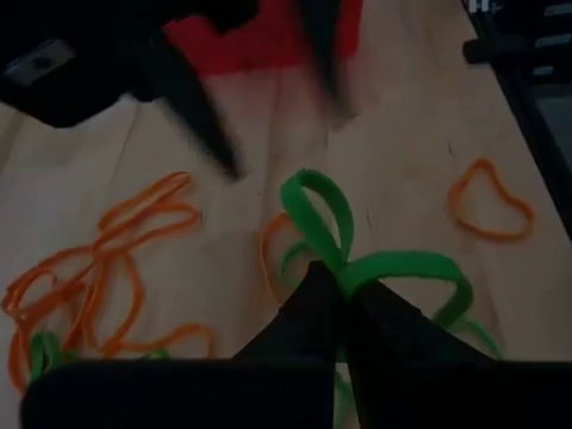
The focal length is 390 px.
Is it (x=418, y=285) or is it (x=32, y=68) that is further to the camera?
(x=418, y=285)

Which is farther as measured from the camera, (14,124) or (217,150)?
(14,124)

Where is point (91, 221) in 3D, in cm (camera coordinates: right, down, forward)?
(-15.2, 0.5, 30.9)

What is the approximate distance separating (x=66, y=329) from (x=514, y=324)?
275 mm

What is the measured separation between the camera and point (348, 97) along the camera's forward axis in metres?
0.341

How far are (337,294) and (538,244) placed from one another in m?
0.205

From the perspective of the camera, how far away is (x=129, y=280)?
27.1cm

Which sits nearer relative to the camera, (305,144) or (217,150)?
(217,150)

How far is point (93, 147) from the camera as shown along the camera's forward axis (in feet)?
1.187

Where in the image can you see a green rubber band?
(334, 232)

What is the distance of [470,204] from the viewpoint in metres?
0.256

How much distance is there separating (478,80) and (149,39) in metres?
0.301

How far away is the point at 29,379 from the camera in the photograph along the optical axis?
24.1cm

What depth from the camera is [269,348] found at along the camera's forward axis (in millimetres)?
62

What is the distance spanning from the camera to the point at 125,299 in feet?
0.860

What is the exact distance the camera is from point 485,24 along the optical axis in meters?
0.366

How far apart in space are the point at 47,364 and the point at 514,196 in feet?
1.056

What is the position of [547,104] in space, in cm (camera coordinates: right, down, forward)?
(22.1, -9.3, 31.2)
